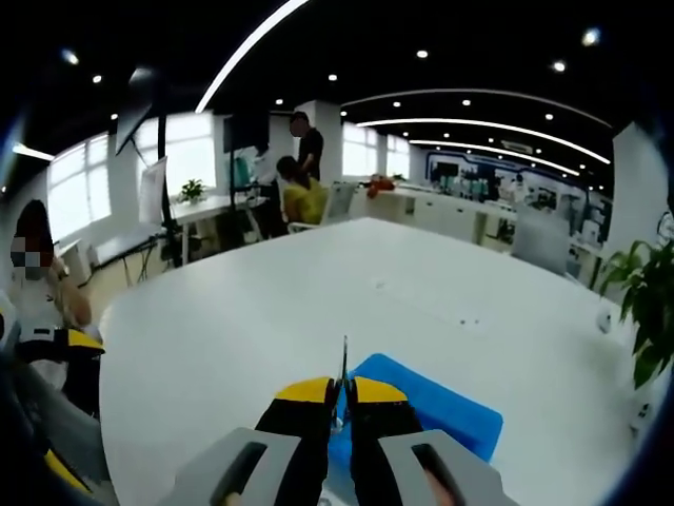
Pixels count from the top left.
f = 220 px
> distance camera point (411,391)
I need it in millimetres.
It's roughly 208 mm from the lens.
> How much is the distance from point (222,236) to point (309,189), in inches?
Straight line: 55.0 in.
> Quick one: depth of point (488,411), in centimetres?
14.8 cm.
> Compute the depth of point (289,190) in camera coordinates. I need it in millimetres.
About 1711 mm from the camera.
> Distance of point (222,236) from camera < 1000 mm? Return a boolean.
False
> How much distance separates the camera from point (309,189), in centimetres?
170.9 cm or so.
